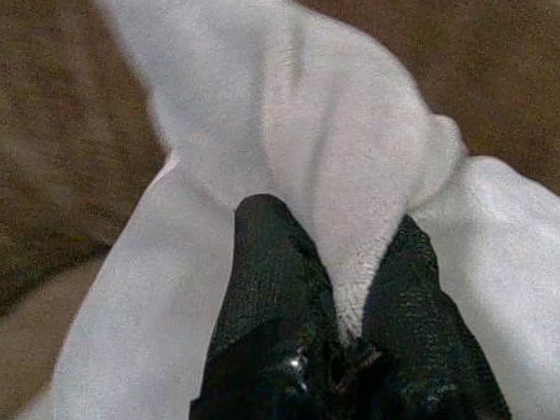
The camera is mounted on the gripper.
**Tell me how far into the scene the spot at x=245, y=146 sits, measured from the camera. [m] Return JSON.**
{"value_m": 0.107}

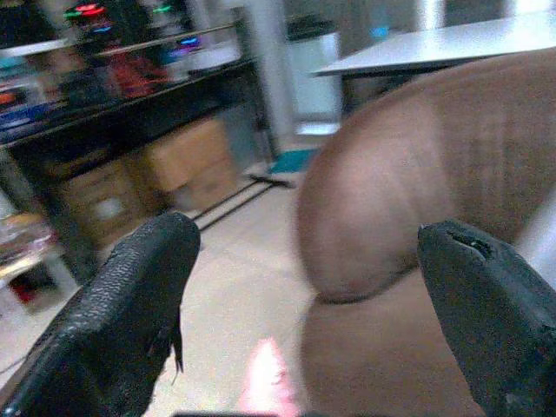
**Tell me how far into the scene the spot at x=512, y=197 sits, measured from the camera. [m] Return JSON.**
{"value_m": 0.632}

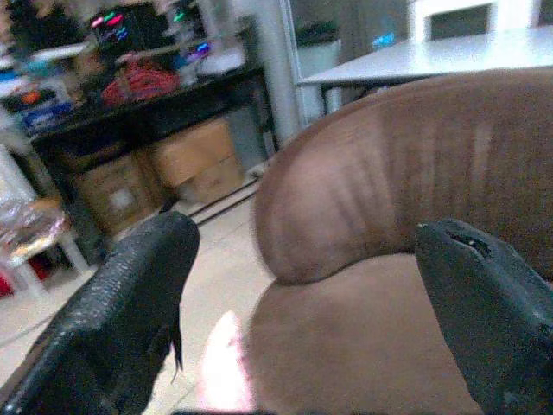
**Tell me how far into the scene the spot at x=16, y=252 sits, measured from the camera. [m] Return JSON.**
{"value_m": 1.422}

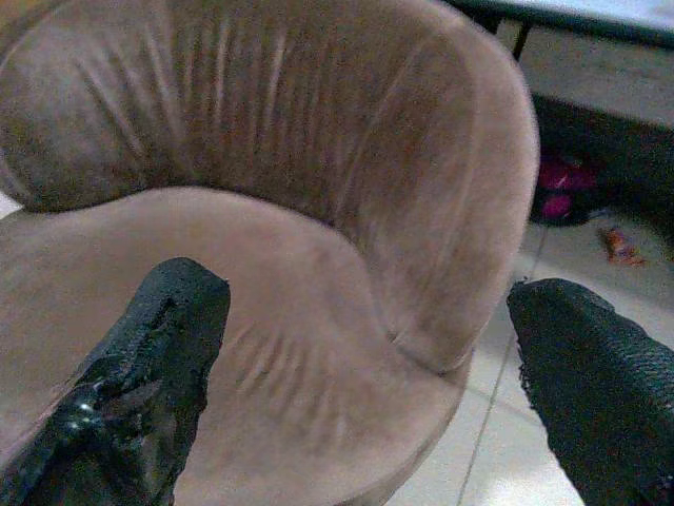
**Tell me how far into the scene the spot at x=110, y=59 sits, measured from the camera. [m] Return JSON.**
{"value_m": 0.665}

